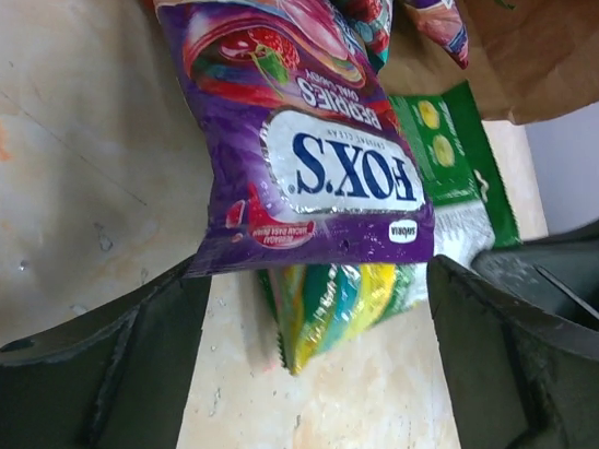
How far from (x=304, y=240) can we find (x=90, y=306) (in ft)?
0.256

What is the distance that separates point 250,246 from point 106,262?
0.211 feet

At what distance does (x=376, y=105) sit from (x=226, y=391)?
14.0 cm

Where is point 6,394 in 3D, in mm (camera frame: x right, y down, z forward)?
(-37, 21, 55)

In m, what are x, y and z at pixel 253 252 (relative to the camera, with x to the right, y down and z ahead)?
(-0.013, 0.008, 0.120)

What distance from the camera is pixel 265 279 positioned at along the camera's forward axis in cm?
20.0

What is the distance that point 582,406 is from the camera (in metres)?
0.060

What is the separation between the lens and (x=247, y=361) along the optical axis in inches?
7.63

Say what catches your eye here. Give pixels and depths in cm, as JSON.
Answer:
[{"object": "purple packet", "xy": [323, 155], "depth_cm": 13.7}, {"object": "yellow-green packet", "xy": [327, 330], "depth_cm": 19.0}]

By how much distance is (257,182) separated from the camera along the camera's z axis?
116mm

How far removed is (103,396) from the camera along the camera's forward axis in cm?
7.9

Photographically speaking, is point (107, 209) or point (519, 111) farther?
point (519, 111)

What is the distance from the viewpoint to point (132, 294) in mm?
108

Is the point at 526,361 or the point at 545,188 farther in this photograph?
the point at 545,188

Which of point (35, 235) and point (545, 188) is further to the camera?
point (545, 188)

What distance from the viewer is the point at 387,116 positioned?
19.1 cm

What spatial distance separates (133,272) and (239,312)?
0.173ft

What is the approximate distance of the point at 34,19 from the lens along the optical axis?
14.1 cm
